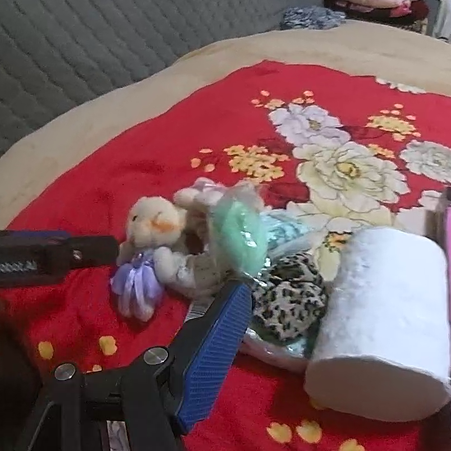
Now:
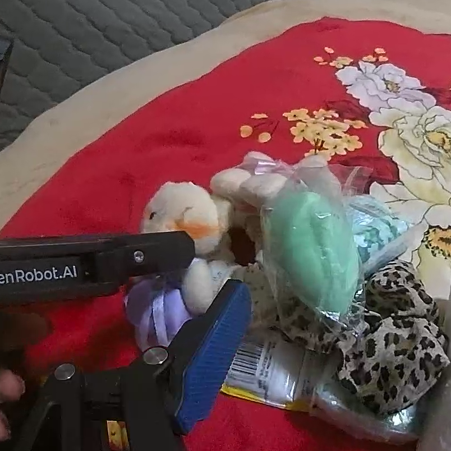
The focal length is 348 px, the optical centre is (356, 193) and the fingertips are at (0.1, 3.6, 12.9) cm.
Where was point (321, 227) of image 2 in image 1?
[243, 221]
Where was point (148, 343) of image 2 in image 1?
[130, 309]
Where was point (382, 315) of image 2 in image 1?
[282, 279]
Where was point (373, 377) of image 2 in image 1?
[274, 314]
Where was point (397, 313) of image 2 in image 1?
[293, 279]
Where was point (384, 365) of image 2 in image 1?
[282, 308]
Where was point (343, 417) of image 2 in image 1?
[259, 346]
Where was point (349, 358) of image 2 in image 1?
[260, 303]
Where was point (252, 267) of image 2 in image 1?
[201, 255]
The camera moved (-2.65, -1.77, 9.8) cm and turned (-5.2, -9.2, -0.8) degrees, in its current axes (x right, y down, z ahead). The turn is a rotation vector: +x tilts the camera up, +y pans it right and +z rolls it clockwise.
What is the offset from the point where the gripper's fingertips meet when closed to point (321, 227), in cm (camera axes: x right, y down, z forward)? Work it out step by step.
Match in image 1: (243, 221)
Lens distortion: small
With the camera's turn undone = (243, 221) rotated by (5.2, 9.2, 0.8) degrees = (302, 188)
Shift in y = 188 - 227 = -39 px
Pixels from centre = 188 - 193 = -5 px
Depth = (focal length * move down - pixels from centre * move ahead) / shift = (348 * (-1.77) - (-5) * 9.8) / (-39) = (-615.96 - (-49)) / (-39) = -566.96 / (-39) = 14.5 cm
Right of the camera = (x - centre x) * depth / focal length = (321 - 356) * 14.5 / 348 = -1.5 cm
Down from the camera = (y - centre y) * depth / focal length = (227 - 193) * 14.5 / 348 = 1.4 cm
From the fingertips = (right, down, depth) - fingertips = (-1.5, 1.4, 14.5) - (0.1, 3.6, 12.9) = (-1.6, -2.2, 1.6) cm
Would the fingertips close on that exact spot? no
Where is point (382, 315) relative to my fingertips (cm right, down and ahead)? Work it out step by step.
Match in image 1: (282, 279)
Lens distortion: small
With the camera's turn undone = (282, 279) rotated by (5.2, 9.2, 0.8) degrees = (339, 244)
Shift in y = 244 - 315 = -71 px
Pixels from centre = 244 - 193 = 51 px
Depth = (focal length * move down - pixels from centre * move ahead) / shift = (348 * (-1.77) - 51 * 9.8) / (-71) = (-615.96 - 499.8) / (-71) = -1115.76 / (-71) = 15.7 cm
Right of the camera ~ 1.2 cm
Down from the camera ~ 5.8 cm
From the fingertips = (right, down, depth) - fingertips = (1.2, 5.8, 15.7) - (0.1, 3.6, 12.9) = (1.1, 2.2, 2.8) cm
Would the fingertips close on that exact spot? no
